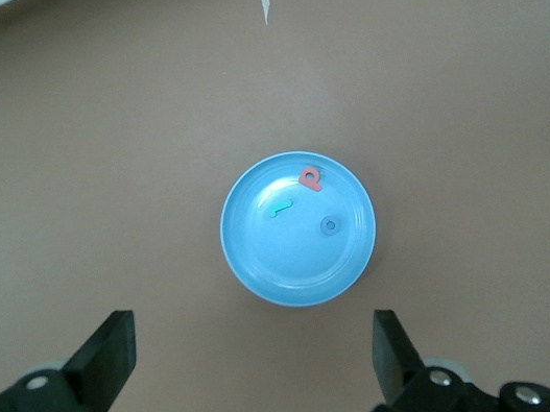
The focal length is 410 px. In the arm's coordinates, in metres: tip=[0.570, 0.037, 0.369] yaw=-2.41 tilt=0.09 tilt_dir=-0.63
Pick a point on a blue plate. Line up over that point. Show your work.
Blue plate: pixel (283, 263)
Spot straight below the gripper: (279, 214)
Gap right in the picture ≈ 0.003 m
Gap up in the picture ≈ -0.064 m
Picture right, in the arm's axes = (cos(yaw), sin(yaw)) = (cos(-2.41), sin(-2.41)) = (-0.744, -0.668)
Picture up, in the arm's axes = (-sin(yaw), cos(yaw)) = (0.668, -0.744)
Move = gap right × picture right + gap up × picture up = 0.003 × (-0.744, -0.668) + (-0.064) × (0.668, -0.744) = (-0.045, 0.046) m
Goal = tip + move = (0.570, 0.037) + (-0.045, 0.046) = (0.525, 0.083) m
Distance to move = √((-0.045)² + 0.046²) = 0.064 m
Already lined up (within 0.02 m)? 0.064 ≥ 0.02, so no
